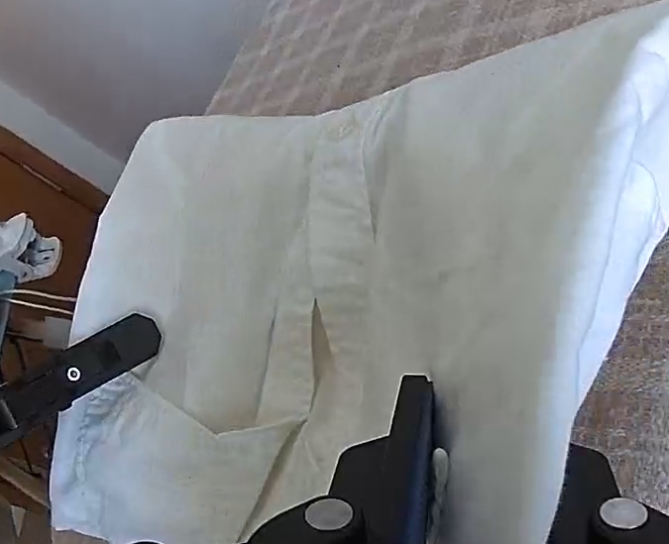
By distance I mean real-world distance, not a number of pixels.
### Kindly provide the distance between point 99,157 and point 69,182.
Approximately 12.7 cm.

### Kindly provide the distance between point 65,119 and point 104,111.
Approximately 16.3 cm.

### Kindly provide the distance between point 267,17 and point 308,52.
Approximately 17.4 cm.

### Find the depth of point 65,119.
Approximately 151.0 cm.

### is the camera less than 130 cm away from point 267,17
Yes.

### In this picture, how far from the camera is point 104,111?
Approximately 144.0 cm.

